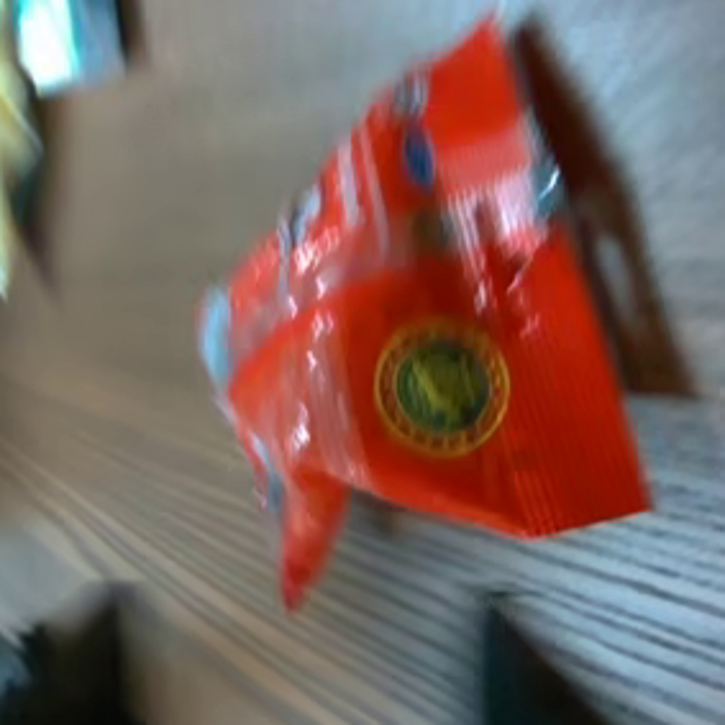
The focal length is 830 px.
**To pick up the round gold-and-green seal, how wide is it across? In metres, please. Number only.**
0.030

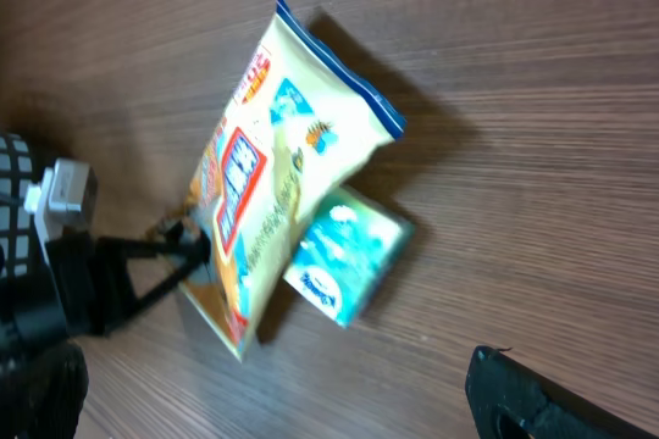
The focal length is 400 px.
**To pick up the teal tissue pack, how wide is it across? In metres, please. Number only.**
0.053

